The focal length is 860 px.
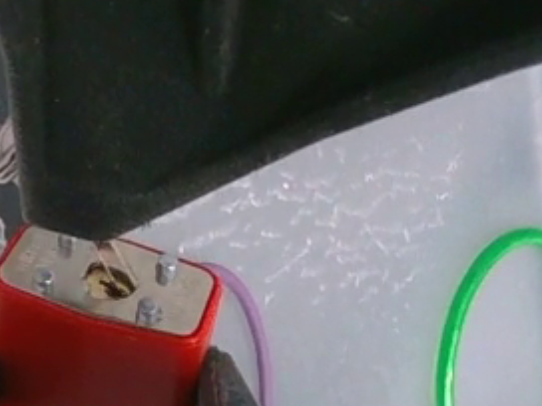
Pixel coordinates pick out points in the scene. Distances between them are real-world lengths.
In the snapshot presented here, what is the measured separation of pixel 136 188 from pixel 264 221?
0.36 meters

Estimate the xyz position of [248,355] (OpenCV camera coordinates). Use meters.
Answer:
(-0.013, 0.082, 0.459)

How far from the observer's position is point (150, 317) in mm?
120

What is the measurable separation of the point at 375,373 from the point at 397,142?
0.459 feet

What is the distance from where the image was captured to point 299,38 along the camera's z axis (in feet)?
0.28

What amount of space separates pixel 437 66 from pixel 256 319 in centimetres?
37.9

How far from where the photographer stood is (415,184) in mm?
546

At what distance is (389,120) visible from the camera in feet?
1.72

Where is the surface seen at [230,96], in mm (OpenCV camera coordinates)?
(-5, -11, 91)

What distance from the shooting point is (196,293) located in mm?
127

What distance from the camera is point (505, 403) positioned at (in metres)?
0.64

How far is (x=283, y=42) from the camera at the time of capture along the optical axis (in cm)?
8.6

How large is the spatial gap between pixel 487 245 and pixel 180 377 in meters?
0.51

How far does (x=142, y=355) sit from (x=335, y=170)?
0.38 metres

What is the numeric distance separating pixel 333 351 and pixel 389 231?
0.265ft

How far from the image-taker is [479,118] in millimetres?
587

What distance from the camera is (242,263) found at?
452 millimetres

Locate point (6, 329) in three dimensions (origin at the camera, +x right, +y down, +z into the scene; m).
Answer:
(-0.039, 0.019, 0.123)
